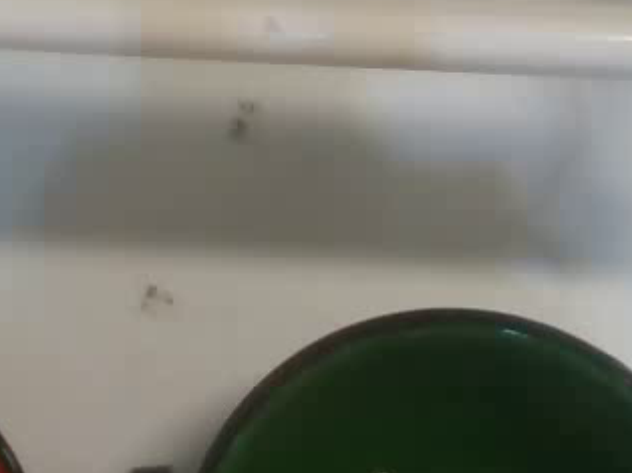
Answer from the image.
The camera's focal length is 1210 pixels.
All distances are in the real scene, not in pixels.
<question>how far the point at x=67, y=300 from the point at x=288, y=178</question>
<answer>roughly 3 in</answer>
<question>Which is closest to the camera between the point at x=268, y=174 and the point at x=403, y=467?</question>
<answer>the point at x=403, y=467</answer>
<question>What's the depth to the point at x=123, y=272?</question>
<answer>roughly 16 in</answer>
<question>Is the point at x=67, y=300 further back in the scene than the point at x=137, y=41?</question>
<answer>yes</answer>
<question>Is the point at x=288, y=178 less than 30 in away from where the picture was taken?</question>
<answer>yes</answer>
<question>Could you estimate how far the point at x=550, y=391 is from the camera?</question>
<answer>roughly 14 in</answer>
